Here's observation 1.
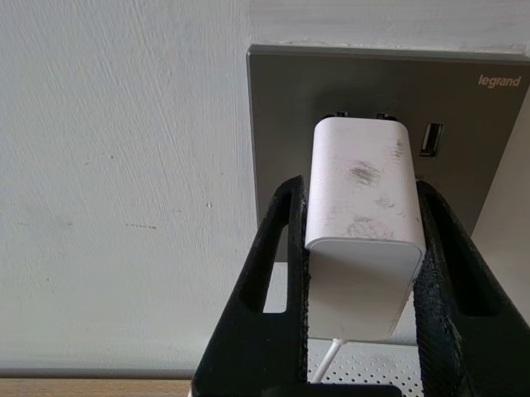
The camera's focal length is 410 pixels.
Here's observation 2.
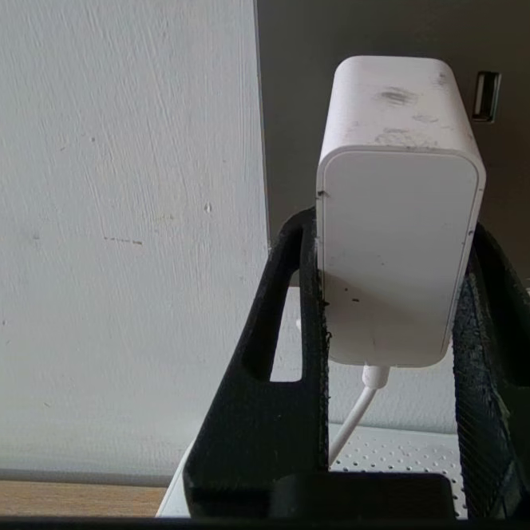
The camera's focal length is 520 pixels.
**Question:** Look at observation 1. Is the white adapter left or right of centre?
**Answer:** Right

